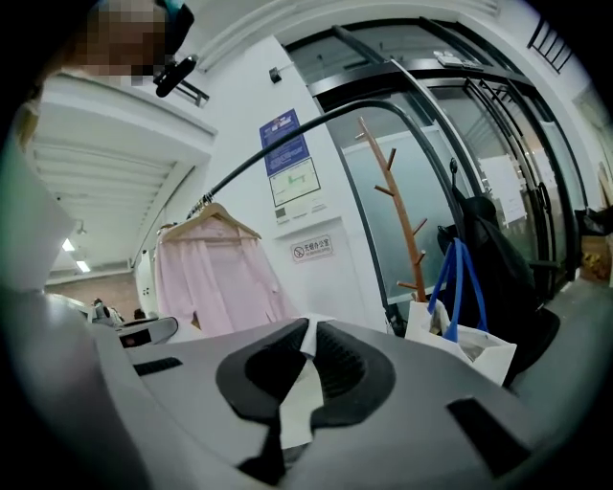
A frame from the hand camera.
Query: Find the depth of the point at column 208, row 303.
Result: 0.374 meters.
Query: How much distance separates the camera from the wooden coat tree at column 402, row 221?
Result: 0.509 meters.
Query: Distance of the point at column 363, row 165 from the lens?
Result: 0.981 meters.
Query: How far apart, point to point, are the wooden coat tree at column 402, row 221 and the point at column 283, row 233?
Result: 0.600 meters.
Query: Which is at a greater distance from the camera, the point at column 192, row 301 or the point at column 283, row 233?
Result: The point at column 283, row 233.
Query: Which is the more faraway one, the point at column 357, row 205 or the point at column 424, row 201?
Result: The point at column 424, row 201.
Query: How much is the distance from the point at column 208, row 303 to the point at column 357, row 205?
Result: 0.752 meters.
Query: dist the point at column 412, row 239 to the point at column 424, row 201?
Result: 0.623 meters.
